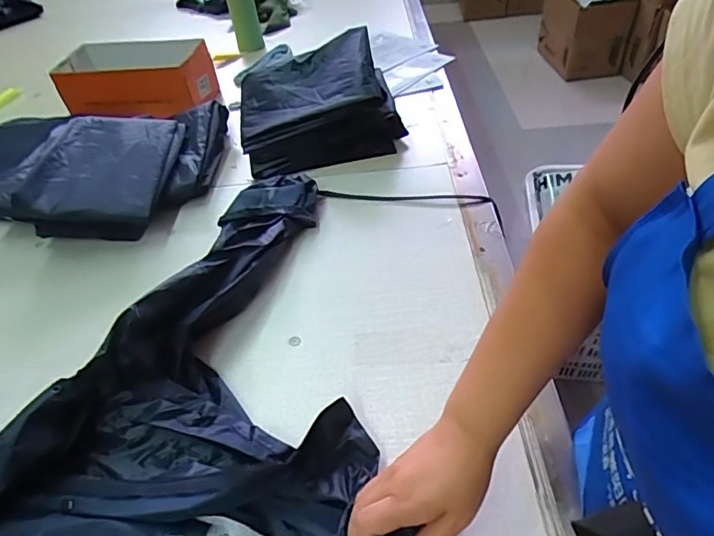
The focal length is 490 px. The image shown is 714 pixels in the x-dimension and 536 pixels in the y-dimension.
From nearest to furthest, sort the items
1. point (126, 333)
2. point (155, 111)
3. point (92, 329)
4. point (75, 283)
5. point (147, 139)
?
1. point (126, 333)
2. point (92, 329)
3. point (75, 283)
4. point (147, 139)
5. point (155, 111)

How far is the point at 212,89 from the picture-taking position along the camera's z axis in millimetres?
1103

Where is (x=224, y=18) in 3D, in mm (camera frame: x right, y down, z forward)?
(-412, -776, 1530)

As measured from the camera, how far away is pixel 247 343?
24.47 inches

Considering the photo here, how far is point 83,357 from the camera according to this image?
24.88 inches

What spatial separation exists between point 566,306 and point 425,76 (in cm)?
97.6

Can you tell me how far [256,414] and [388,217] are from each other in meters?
0.371

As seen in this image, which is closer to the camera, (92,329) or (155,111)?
(92,329)

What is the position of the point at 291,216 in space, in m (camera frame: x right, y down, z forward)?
(-0.098, -0.078, 0.742)

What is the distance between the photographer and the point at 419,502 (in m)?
0.379

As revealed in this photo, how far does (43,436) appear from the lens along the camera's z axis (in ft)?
1.487

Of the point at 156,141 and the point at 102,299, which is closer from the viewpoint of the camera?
the point at 102,299

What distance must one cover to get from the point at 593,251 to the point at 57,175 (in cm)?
76.4

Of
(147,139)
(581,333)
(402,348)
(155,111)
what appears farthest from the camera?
(155,111)

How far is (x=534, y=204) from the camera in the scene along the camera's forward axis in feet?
5.210

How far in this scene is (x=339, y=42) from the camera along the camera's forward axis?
0.959 m

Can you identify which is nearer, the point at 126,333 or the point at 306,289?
the point at 126,333

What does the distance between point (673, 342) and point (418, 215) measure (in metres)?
0.594

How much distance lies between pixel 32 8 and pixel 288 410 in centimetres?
158.8

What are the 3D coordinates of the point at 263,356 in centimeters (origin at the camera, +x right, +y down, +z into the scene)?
(-11.6, 10.9, 60.5)

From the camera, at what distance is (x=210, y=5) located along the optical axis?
1.455 metres

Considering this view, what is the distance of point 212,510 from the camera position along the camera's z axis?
43.8 cm

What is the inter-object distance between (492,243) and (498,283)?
83 millimetres
